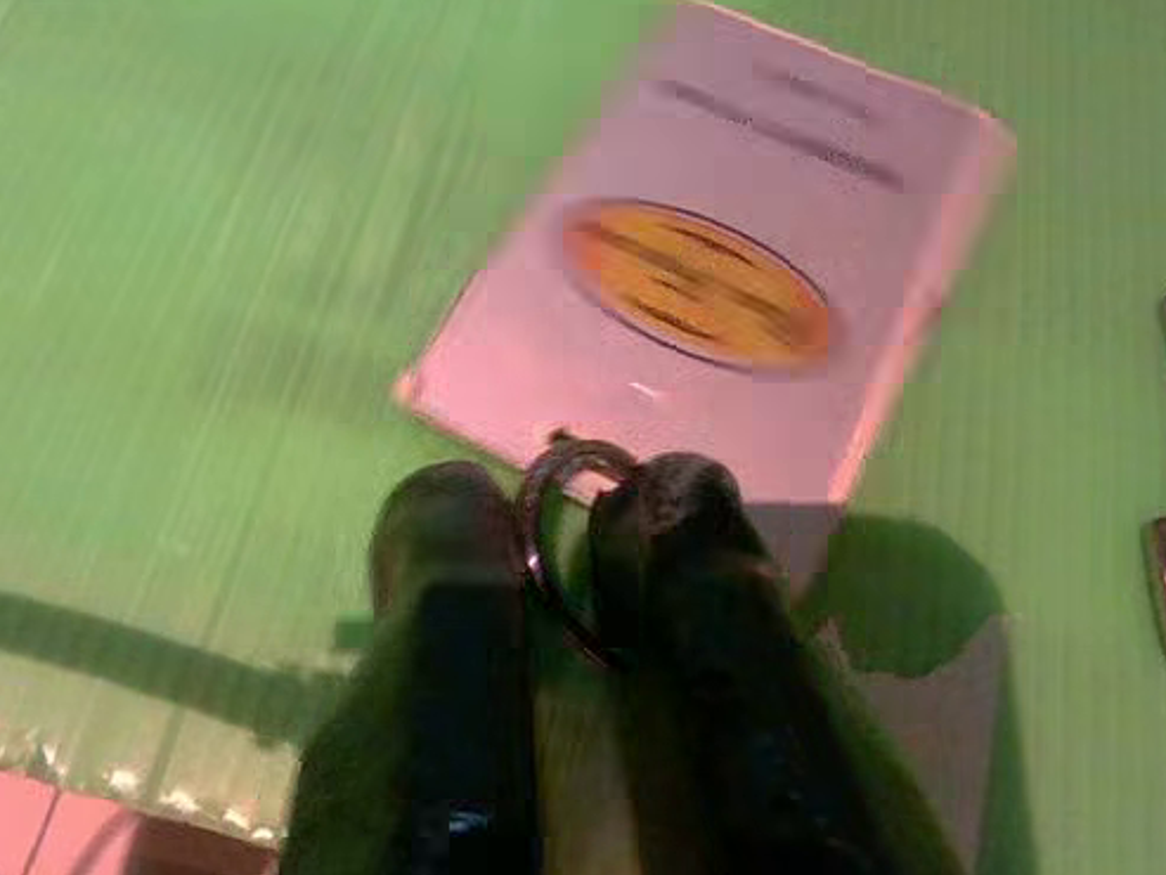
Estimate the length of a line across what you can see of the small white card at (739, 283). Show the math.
True size ≈ 6.3 cm
Edge pixels: (546, 189), (910, 366)
Size in pixels = √((910 − 546)² + (366 − 189)²) = 405 px
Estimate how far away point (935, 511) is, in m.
0.121
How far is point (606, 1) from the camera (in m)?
0.153
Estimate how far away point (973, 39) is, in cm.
15.5
